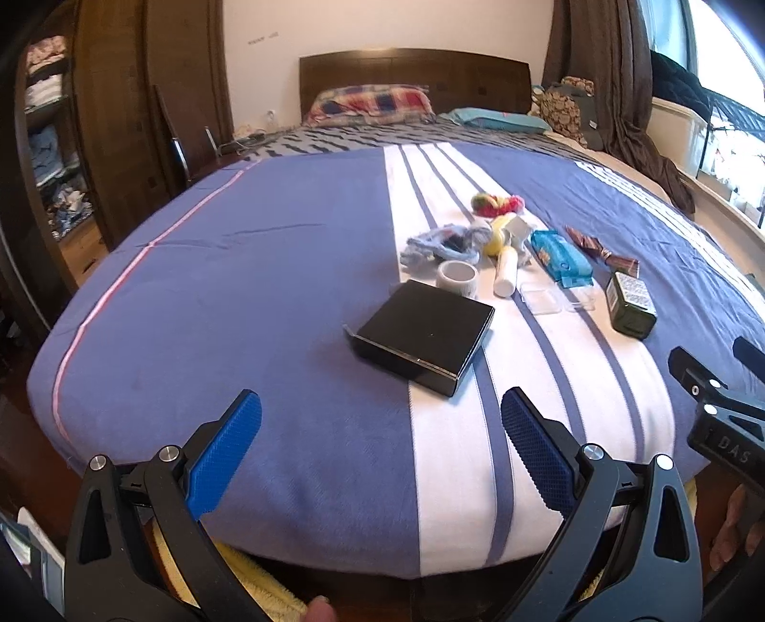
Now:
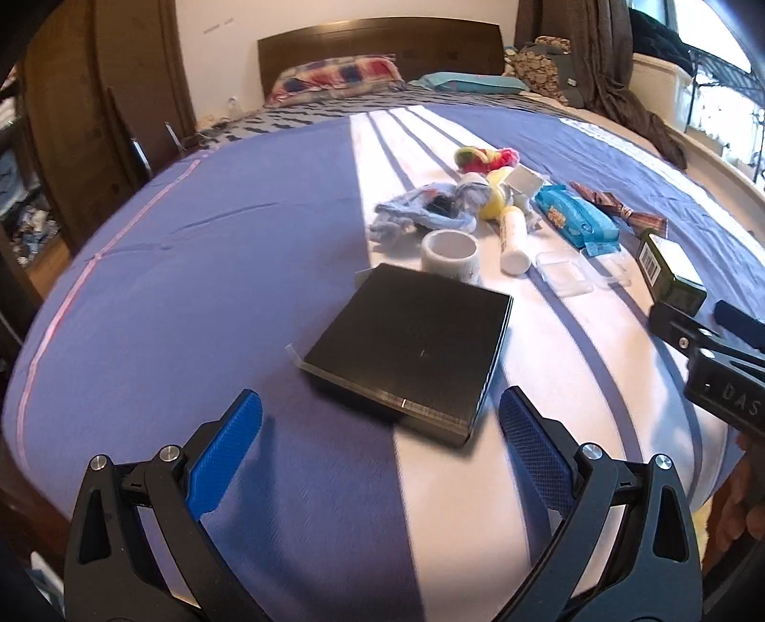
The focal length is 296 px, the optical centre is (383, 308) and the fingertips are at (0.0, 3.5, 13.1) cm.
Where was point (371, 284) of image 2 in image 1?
[401, 293]
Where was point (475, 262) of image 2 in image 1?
[473, 284]
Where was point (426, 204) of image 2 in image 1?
[443, 241]
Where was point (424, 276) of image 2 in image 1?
[438, 291]
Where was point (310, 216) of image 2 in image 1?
[352, 239]
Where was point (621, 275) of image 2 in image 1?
[587, 302]
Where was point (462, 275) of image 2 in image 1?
[463, 292]
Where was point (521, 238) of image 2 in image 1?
[511, 271]
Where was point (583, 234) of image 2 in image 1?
[561, 270]
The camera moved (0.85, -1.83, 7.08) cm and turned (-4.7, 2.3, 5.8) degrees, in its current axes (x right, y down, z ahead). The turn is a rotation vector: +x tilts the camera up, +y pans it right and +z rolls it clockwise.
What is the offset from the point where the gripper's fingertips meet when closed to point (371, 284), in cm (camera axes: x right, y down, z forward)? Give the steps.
Match in image 1: (401, 293)
Lens distortion: small
Corrected for the turn = (401, 293) rotated by (4.7, -2.3, -5.8) degrees = (386, 267)
Parallax in y = 267 - 284 = -17 px
Pixels from centre = 267 - 308 = -41 px
Depth = (focal length * move down - pixels from centre * move ahead) / parallax = (296 * (-1.83) - (-41) * 7.08) / (-17) = (-541.68 - (-290.28)) / (-17) = -251.4 / (-17) = 14.8 cm
Right of the camera = (x - centre x) * depth / focal length = (371 - 383) * 14.8 / 296 = -0.6 cm
Down from the camera = (y - centre y) * depth / focal length = (284 - 308) * 14.8 / 296 = -1.2 cm
Offset = (right, down, depth) - fingertips = (-0.6, -1.2, 14.8) - (0.0, 3.5, 13.1) = (-0.6, -4.7, 1.7) cm
Between the fingers? no
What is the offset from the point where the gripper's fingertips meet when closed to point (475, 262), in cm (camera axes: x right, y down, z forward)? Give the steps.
Match in image 1: (473, 284)
Lens distortion: small
Corrected for the turn = (473, 284) rotated by (4.7, -2.3, -5.8) degrees = (457, 251)
Parallax in x = 457 - 475 = -18 px
Pixels from centre = 457 - 383 = 74 px
Depth = (focal length * move right - pixels from centre * move ahead) / parallax = (296 * 0.85 - 74 * 7.08) / (-18) = (251.6 - 523.92) / (-18) = -272.32 / (-18) = 15.1 cm
Right of the camera ≈ 4.9 cm
Down from the camera ≈ -2.4 cm
Offset = (right, down, depth) - fingertips = (4.9, -2.4, 15.1) - (0.0, 3.5, 13.1) = (4.9, -5.9, 2.0) cm
Between the fingers? no
